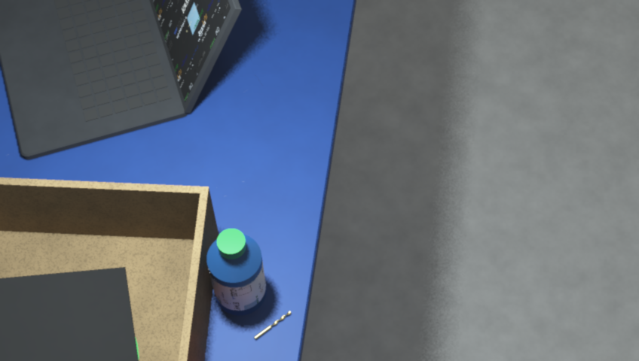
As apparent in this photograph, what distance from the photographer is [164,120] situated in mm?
1351

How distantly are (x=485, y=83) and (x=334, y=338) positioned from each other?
706 millimetres

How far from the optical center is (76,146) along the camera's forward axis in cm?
133.7

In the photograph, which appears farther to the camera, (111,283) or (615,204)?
(615,204)

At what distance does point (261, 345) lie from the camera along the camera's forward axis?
1207 millimetres

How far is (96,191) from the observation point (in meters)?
1.178

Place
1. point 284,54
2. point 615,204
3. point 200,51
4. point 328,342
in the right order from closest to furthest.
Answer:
point 200,51, point 284,54, point 328,342, point 615,204

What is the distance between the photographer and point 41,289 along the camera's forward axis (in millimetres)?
1159

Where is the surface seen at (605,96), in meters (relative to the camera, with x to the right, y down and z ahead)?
(0.645, -0.190, 2.409)

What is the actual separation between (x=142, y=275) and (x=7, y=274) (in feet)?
0.524

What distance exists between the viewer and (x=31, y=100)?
1.362 meters

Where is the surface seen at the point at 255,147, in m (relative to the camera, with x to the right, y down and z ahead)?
(-0.081, -0.042, 1.337)

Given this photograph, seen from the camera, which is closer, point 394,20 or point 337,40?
point 337,40

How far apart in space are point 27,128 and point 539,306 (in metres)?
1.196

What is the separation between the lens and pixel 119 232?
1.264 m

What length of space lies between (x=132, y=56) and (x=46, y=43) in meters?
0.118

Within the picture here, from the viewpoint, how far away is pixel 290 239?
1272 mm
